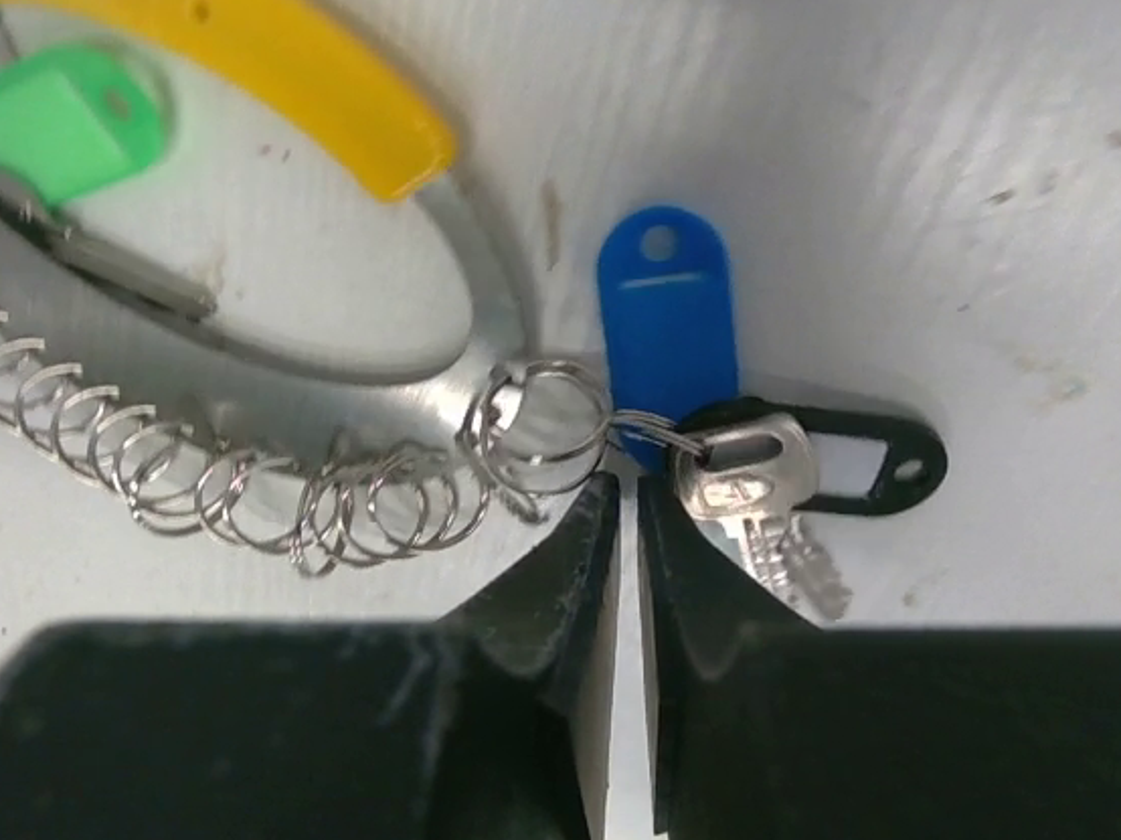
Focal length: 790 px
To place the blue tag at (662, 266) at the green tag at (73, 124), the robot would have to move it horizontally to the left in the image.
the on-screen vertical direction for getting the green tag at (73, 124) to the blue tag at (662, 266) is down
